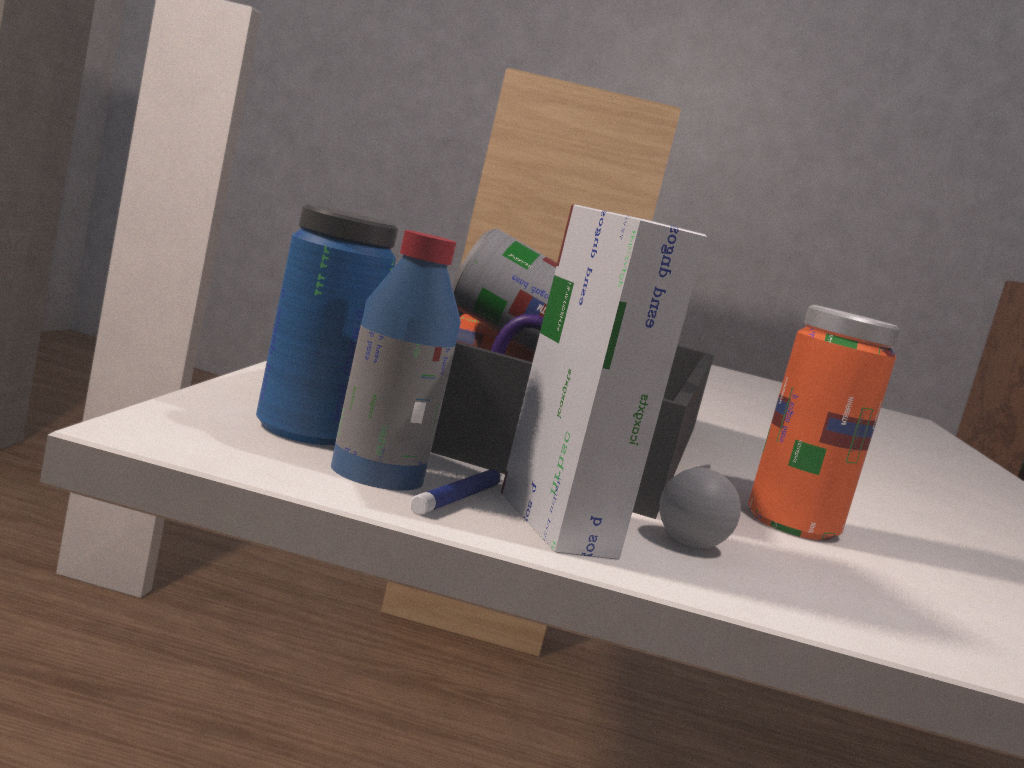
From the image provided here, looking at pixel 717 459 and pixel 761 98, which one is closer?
pixel 717 459

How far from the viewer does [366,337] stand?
1.927ft

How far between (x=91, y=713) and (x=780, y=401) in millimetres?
1280

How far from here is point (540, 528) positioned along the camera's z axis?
0.576 m

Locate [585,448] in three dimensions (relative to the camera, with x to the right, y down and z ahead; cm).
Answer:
(3.8, 3.3, 54.6)

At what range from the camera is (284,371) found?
2.094 feet

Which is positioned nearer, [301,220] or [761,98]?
[301,220]

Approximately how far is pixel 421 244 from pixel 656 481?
0.707 ft

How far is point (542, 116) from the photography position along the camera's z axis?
6.571 ft

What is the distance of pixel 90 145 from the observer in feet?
12.954

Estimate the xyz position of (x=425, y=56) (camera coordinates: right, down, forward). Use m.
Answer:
(-0.298, -1.127, 3.618)

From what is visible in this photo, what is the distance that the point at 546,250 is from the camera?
203.8 centimetres

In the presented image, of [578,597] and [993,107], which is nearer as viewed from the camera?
[578,597]

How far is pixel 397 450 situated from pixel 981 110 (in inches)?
121.38

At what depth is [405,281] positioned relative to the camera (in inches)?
22.92

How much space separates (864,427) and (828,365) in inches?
1.95

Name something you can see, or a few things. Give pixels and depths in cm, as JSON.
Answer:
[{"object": "jar", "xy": [321, 320], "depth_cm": 62.9}, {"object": "pen", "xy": [454, 491], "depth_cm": 59.1}]

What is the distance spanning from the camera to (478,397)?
687mm
